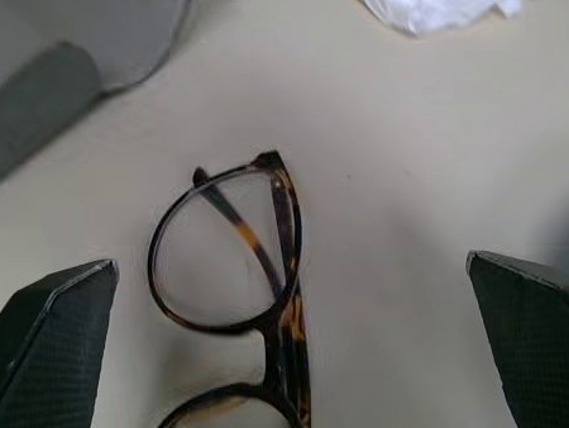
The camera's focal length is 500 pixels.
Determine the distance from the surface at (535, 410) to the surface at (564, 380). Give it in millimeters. They're about 10 millimeters apart.
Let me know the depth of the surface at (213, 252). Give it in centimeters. Looks like 15.7 centimeters.
